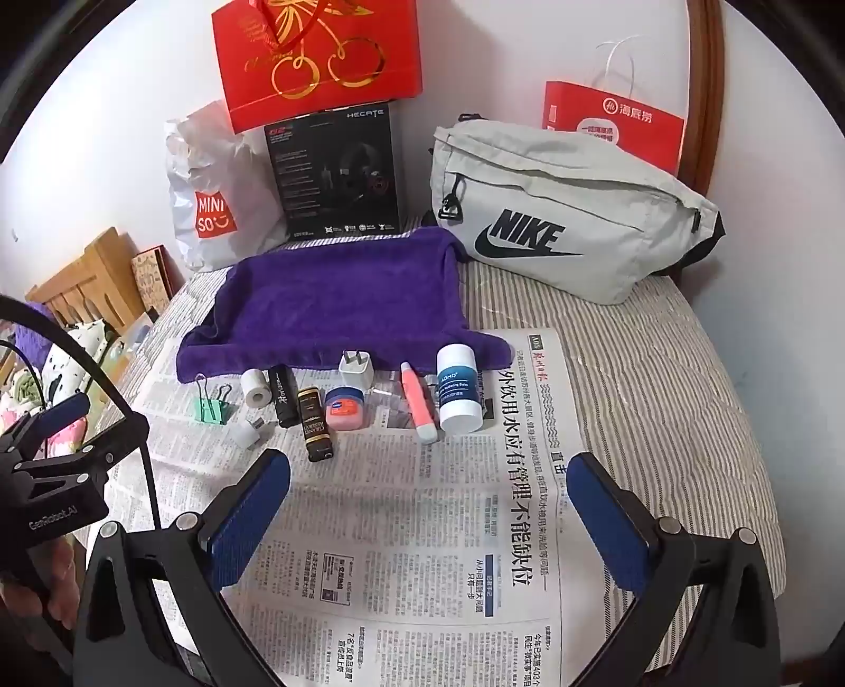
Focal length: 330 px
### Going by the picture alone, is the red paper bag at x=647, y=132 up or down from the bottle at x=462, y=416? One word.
up

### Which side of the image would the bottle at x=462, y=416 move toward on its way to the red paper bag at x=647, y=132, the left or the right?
right

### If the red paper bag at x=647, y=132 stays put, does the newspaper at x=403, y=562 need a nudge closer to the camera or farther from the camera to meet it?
farther

